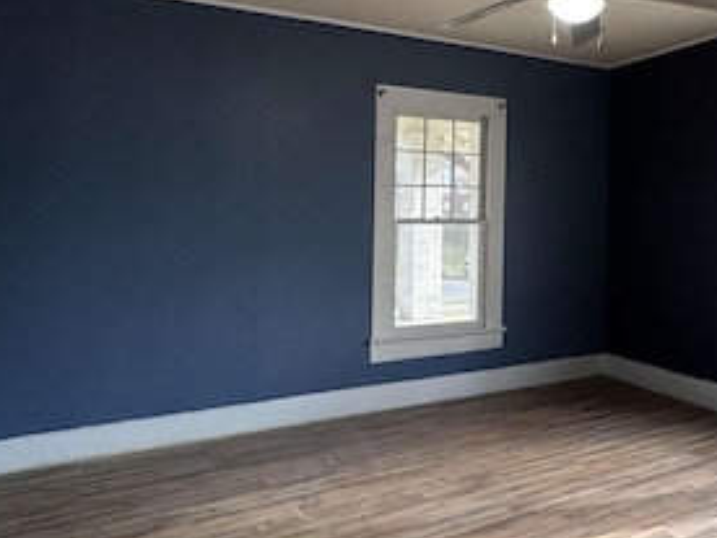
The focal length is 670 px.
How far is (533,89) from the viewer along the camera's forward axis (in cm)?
494

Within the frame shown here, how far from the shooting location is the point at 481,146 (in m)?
4.89

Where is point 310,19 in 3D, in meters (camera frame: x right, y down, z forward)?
(-0.27, -1.63, 4.33)

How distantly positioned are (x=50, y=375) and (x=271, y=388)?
3.84 ft

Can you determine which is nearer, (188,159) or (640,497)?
(640,497)

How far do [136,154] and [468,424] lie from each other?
2573mm

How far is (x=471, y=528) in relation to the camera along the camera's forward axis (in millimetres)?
2971

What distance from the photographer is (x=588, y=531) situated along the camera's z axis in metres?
2.85

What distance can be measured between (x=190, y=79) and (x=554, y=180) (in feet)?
8.96

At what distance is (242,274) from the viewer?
173 inches

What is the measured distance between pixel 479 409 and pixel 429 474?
1168mm

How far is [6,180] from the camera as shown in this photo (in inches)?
154

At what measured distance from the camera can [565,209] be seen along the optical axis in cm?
516

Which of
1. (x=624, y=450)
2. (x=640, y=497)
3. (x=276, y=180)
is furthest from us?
(x=276, y=180)

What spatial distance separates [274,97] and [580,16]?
233 centimetres

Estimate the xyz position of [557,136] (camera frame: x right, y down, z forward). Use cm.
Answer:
(162, -107, 507)

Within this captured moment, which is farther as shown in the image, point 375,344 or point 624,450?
point 375,344

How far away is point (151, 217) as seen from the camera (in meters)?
4.18

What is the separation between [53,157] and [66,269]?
0.61m

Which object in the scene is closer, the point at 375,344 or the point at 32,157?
the point at 32,157

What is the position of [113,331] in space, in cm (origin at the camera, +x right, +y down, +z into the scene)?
(-129, 31, 417)

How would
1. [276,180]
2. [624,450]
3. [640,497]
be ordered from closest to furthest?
[640,497] → [624,450] → [276,180]

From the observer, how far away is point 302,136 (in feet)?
14.5
